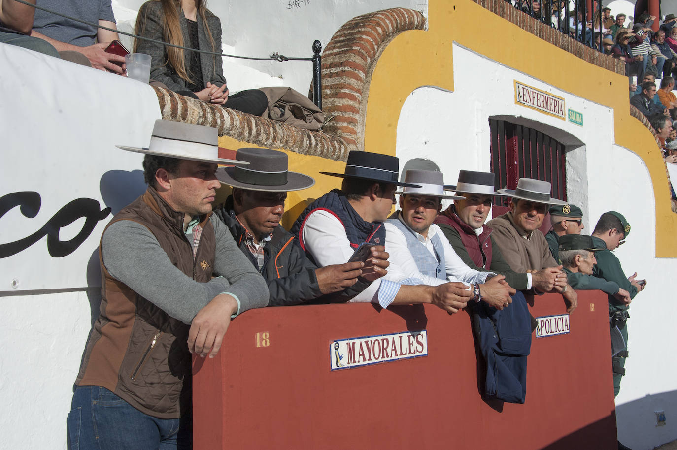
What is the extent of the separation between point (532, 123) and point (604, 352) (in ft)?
10.0

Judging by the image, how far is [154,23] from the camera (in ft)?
13.3

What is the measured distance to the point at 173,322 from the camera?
2.37 m

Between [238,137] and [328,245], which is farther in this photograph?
[238,137]

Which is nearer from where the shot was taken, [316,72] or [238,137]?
[238,137]

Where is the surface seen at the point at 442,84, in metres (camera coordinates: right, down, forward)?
(1.02, -1.38, 5.77)

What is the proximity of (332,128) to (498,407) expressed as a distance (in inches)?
98.7

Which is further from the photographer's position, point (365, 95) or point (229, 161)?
point (365, 95)

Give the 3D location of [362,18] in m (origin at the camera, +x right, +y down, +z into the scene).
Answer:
(0.21, -1.85, 5.29)

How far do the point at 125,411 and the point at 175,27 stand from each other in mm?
2768

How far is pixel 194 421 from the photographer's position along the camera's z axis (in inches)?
94.1

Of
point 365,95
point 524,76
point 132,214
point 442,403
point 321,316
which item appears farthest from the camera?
point 524,76

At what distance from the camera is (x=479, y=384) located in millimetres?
3613

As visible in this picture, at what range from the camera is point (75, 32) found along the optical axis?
11.9 feet

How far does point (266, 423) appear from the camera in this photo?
2.46 m

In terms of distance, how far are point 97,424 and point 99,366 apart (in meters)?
0.22

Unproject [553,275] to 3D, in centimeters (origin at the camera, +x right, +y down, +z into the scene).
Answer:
(147, 35, 403)

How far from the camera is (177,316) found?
7.14 ft

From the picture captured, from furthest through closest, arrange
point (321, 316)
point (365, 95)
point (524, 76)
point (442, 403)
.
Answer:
point (524, 76) > point (365, 95) > point (442, 403) > point (321, 316)

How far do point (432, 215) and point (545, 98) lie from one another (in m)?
4.06

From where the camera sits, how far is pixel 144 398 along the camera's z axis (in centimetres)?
226

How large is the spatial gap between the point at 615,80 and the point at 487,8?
10.2 feet

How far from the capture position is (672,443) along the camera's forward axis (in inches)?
311
